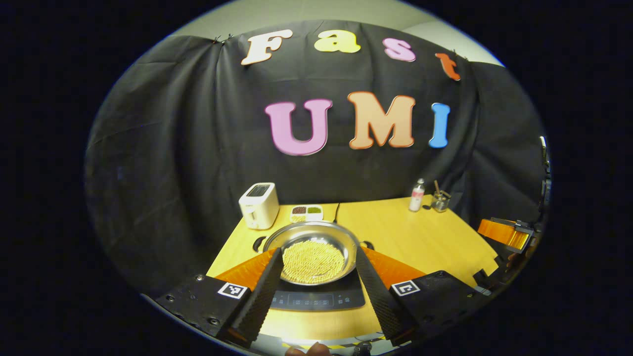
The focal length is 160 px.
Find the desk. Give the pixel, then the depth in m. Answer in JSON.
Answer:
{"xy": [420, 238], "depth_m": 0.515}

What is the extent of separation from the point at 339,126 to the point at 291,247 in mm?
595

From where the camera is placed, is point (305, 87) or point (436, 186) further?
point (436, 186)

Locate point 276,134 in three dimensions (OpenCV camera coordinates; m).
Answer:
(-0.183, -0.251, 0.677)

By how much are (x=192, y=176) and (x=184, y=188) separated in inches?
3.25

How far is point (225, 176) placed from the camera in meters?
0.73

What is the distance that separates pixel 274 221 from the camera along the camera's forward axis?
27.20 inches

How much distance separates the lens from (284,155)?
721 mm

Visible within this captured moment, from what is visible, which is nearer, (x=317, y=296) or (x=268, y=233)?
(x=317, y=296)

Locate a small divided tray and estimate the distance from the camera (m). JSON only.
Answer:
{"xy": [306, 212], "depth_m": 0.747}

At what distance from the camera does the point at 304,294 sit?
289mm

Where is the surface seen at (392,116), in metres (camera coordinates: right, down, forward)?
(0.366, -0.358, 0.637)

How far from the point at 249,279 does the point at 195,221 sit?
2.694ft

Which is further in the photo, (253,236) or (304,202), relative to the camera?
(304,202)

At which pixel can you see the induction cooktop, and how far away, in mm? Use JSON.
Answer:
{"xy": [316, 296], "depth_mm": 283}

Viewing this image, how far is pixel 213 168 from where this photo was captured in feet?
2.22

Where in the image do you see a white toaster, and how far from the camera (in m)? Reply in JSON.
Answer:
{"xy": [259, 204], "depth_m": 0.572}

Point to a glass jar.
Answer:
(440,201)

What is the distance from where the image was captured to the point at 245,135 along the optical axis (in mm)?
670

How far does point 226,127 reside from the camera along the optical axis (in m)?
0.65

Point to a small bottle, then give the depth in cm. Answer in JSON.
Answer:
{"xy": [418, 196], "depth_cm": 65.0}

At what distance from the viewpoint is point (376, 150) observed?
725 millimetres

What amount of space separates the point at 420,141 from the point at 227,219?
116.9cm
